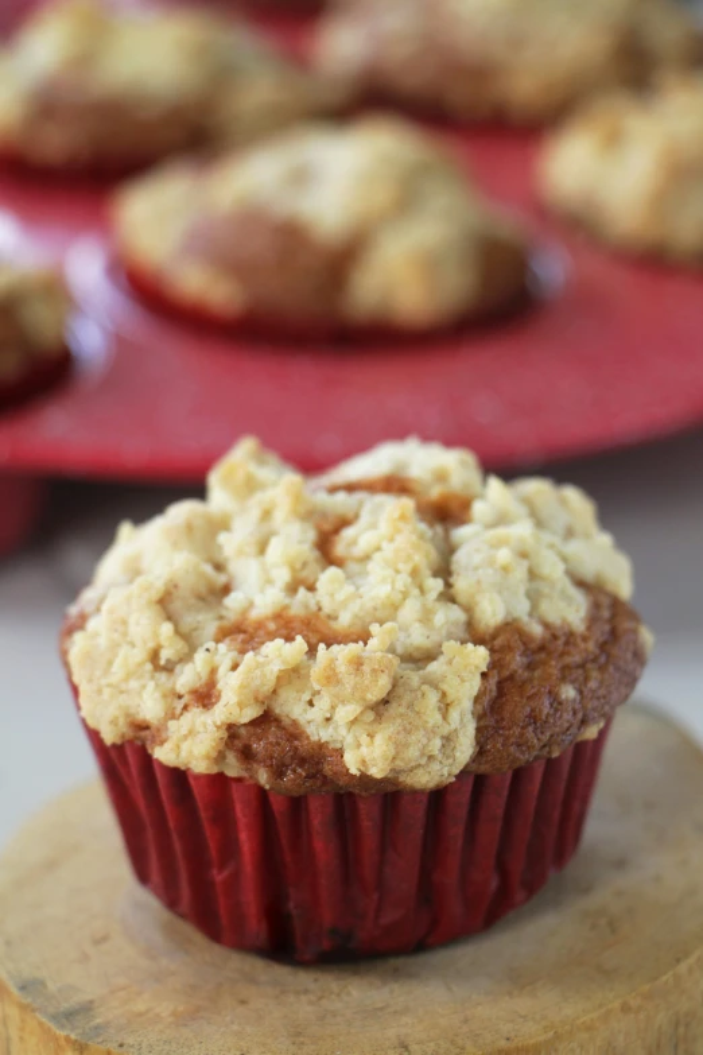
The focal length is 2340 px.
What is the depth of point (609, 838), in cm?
32.4
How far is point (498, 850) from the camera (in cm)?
30.7
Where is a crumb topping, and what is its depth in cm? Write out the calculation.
Position in the image: (341, 617)
Endpoints: (70, 662), (624, 557)
Size in pixels = √((624 − 70)² + (662 − 557)²) = 564 px
Real size ≈ 7.1 cm
Distance from the camera = focal length × real size / size in pixels = 2340 × 7.1 / 564 = 29.5 cm
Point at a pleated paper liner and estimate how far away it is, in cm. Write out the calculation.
Position in the image: (348, 853)
Endpoints: (129, 853), (574, 849)
Size in pixels = √((574 − 129)² + (853 − 849)²) = 445 px
Real size ≈ 5.7 cm
Distance from the camera = focal length × real size / size in pixels = 2340 × 5.7 / 445 = 30.0 cm
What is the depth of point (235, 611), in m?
0.295
